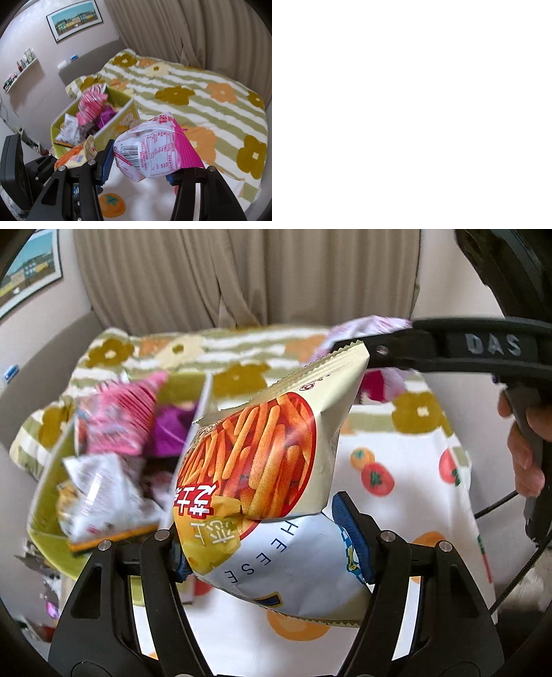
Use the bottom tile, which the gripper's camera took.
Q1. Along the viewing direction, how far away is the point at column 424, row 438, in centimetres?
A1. 34.5 cm, roughly.

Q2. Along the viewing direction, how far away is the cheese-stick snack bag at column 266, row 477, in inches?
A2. About 2.6 in from the camera.

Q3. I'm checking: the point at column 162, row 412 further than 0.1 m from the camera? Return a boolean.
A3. True

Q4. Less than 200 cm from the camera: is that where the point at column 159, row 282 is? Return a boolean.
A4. True

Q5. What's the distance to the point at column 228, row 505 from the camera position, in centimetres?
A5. It's 6.6 cm away.

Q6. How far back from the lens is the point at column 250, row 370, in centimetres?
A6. Around 80.1 cm.

